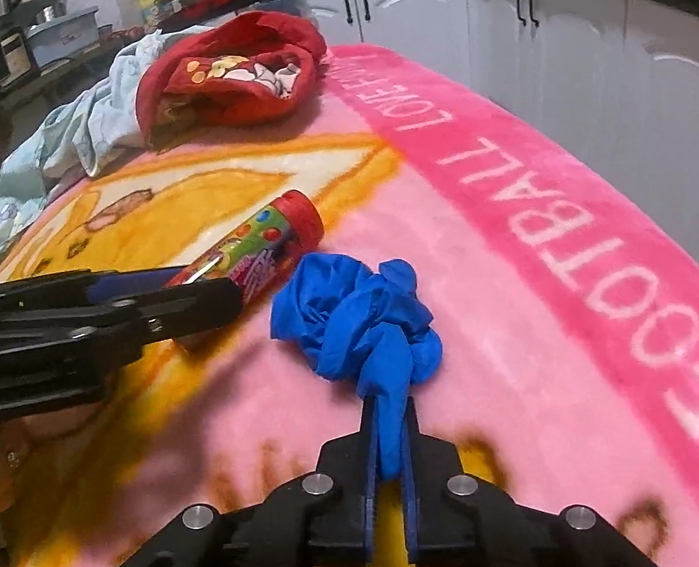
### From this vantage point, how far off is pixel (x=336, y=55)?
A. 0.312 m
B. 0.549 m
B. 0.549 m

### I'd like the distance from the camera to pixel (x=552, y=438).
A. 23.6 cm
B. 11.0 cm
B. 11.0 cm

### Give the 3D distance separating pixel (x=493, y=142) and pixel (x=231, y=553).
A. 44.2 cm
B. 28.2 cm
B. 28.2 cm

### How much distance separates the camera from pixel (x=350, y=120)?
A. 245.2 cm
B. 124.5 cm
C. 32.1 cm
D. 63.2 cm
C. 32.1 cm

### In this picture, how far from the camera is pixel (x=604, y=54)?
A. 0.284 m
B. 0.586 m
B. 0.586 m

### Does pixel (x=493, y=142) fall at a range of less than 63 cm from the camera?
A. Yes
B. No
A. Yes

